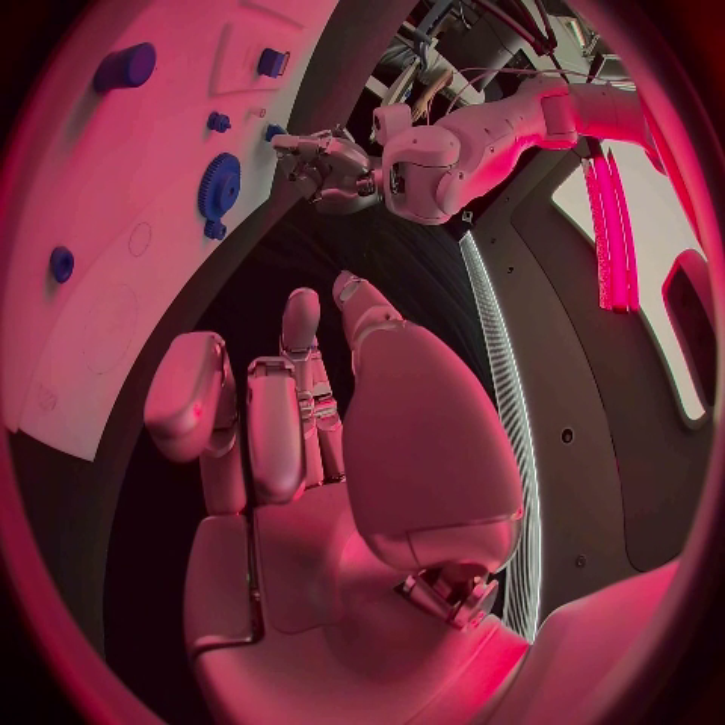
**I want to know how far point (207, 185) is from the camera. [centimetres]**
13.0 cm

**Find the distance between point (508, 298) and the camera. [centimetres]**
118.7 cm

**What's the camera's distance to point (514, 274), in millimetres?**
1205 mm

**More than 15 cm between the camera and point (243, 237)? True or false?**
true

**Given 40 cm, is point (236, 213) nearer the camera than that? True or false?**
true

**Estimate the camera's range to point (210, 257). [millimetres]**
220 mm

